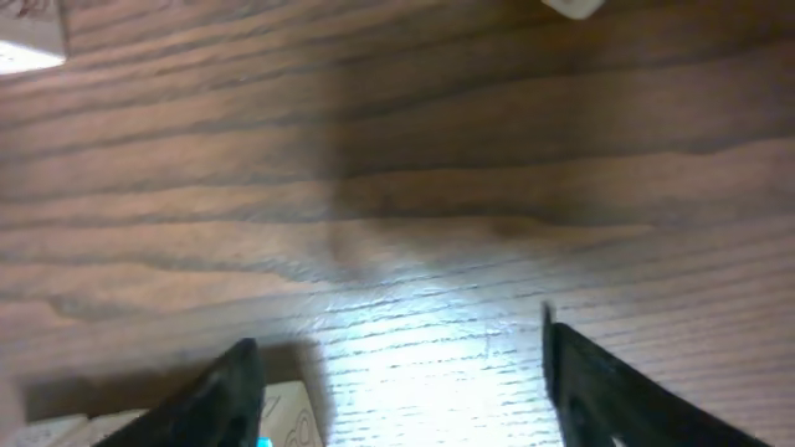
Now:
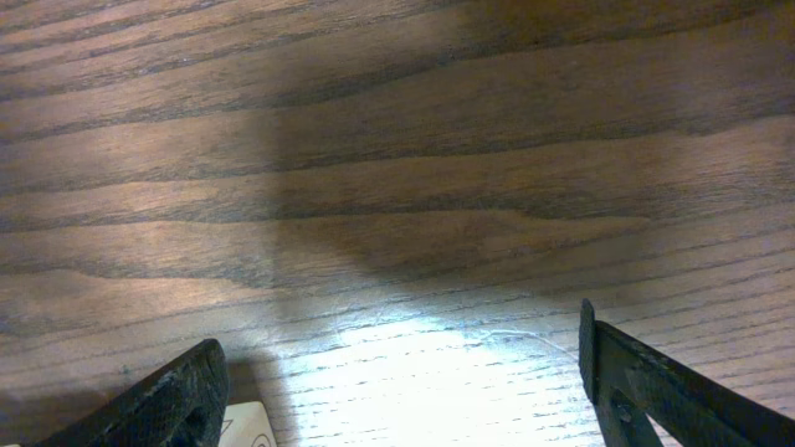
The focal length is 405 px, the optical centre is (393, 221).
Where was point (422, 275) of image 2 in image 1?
[450, 272]
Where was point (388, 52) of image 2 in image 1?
[424, 76]
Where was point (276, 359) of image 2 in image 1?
[317, 344]
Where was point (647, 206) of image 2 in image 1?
[651, 216]
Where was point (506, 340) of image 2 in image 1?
[522, 331]
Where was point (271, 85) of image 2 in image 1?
[319, 103]
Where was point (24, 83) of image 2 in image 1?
[99, 98]
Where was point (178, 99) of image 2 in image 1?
[235, 114]
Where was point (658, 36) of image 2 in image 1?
[664, 67]
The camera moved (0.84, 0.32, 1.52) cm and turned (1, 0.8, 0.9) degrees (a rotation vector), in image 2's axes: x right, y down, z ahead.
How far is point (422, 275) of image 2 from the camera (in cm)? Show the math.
In image 1: (450, 272)
Lens distortion: small
Corrected for the turn = (450, 272) rotated by (-1, -0.8, -0.9) degrees = (445, 278)
Parallax in x = 445 − 422 = 23 px
Pixels from centre = 445 − 393 = 52 px
Depth = (focal length × move right − pixels from centre × move ahead) / parallax = (405 × 0.84 − 52 × 1.52) / 23 = (340.2 − 79.04) / 23 = 261.16 / 23 = 11.4 cm
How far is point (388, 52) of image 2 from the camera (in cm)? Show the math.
In image 1: (424, 76)
Lens distortion: small
Corrected for the turn = (424, 76) rotated by (-1, -0.8, -0.9) degrees = (416, 84)
Parallax in y = 84 − 52 = 32 px
Pixels from centre = 84 − 221 = -137 px
Depth = (focal length × move down − pixels from centre × move ahead) / parallax = (405 × 0.32 − (-137) × 1.52) / 32 = (129.6 − (-208.24)) / 32 = 337.84 / 32 = 10.6 cm
